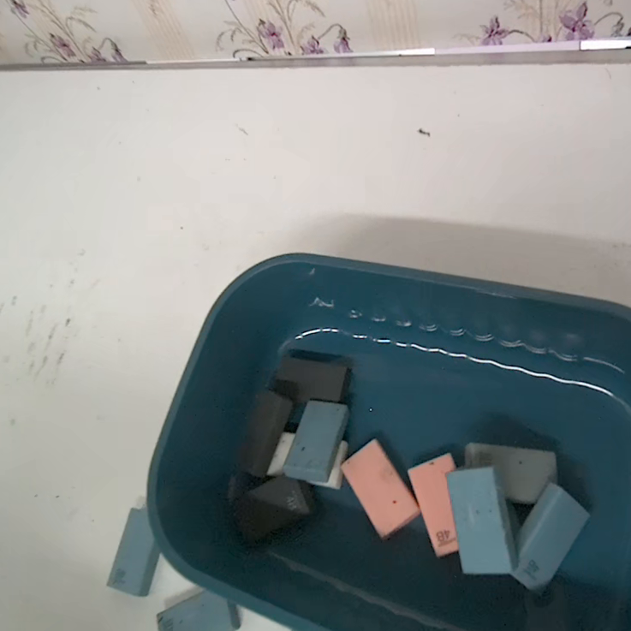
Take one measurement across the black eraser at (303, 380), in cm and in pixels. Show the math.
Actual span ≈ 4.6 cm
Edges: (274, 377), (347, 385)
Apparent span = √((347 − 274)² + (385 − 377)²) = 73 px
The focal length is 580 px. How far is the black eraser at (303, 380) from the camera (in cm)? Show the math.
Distance from the camera = focal length × actual span / apparent span = 580 × 4.6 / 73 = 36.5 cm
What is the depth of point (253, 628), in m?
0.319
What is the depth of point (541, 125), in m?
0.373
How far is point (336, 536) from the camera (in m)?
0.318
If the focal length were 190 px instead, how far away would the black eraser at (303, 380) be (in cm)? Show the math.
Distance from the camera = focal length × actual span / apparent span = 190 × 4.6 / 73 = 12.0 cm
